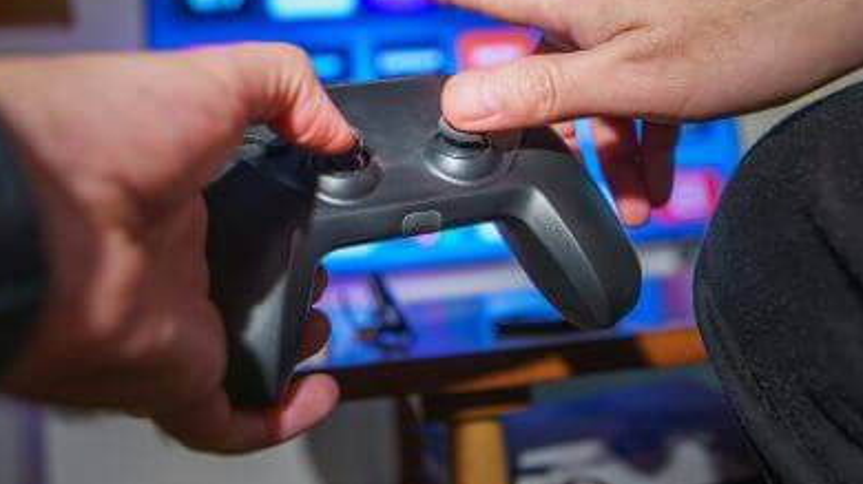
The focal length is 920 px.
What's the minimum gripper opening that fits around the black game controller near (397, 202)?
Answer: 14.1 centimetres.
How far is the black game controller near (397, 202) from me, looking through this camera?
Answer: 32.3 centimetres.
